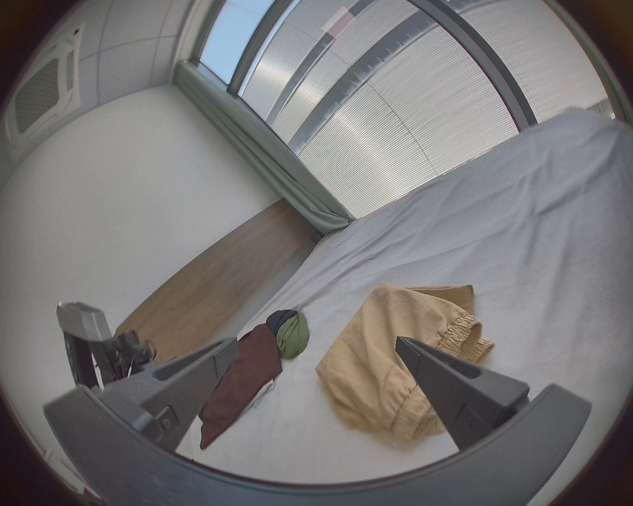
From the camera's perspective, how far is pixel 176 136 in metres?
0.995

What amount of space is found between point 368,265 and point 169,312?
985 mm

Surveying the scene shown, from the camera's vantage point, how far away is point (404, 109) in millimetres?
721

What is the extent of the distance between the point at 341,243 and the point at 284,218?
56.6 centimetres

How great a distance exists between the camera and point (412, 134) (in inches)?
30.76

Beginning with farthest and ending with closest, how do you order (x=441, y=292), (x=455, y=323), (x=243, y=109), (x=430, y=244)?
1. (x=243, y=109)
2. (x=430, y=244)
3. (x=441, y=292)
4. (x=455, y=323)

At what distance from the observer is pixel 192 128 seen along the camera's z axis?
1.097 meters

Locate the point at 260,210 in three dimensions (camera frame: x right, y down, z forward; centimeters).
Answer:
(-41.9, -33.3, 125.2)

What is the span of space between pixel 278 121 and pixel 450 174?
1.228 metres

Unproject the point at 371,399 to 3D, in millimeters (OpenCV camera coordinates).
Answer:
(68, 178, 162)

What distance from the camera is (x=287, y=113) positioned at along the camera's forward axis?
1.043 m

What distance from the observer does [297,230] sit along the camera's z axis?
1348 millimetres

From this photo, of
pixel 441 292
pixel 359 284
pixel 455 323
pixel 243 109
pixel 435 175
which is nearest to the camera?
pixel 455 323

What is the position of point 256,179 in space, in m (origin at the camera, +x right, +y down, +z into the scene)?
(-0.498, -0.621, 1.321)

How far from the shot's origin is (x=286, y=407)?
0.280 meters

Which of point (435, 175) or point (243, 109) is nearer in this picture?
point (435, 175)

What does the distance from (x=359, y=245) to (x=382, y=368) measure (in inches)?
23.84

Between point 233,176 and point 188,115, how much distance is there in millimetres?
891

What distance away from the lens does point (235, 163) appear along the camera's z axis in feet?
4.105

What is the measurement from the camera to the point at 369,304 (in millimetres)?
331

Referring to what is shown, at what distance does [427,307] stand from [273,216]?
121.3 cm

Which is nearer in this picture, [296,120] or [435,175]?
[435,175]

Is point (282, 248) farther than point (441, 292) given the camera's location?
Yes
